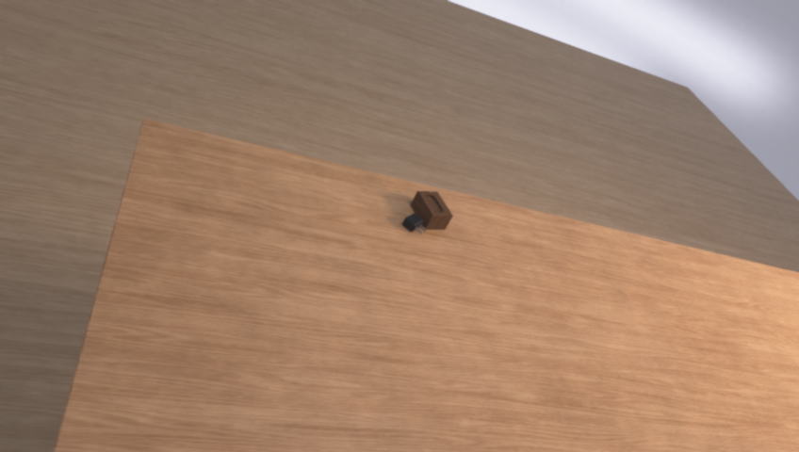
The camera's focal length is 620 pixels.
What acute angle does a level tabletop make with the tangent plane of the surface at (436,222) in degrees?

90

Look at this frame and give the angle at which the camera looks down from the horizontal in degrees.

35

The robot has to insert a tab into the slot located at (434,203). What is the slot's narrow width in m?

0.024

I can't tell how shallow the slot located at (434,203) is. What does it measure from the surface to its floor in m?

0.005

